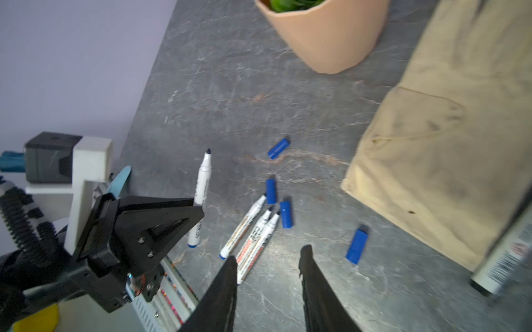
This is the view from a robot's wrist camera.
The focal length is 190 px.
In this image, the plant pot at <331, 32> sits on the gripper's right.
Seen from the wrist camera, the plant pot sits off the gripper axis vertically, at 10.9cm up.
Taken left-right from the claw, the beige glove at <440, 170> is located 17.5cm right.
The along-axis distance from the fingertips to the beige glove at <440, 170> works out to 10.0cm.
Measured against the claw, the blue pen cap at <281, 145> lies right.
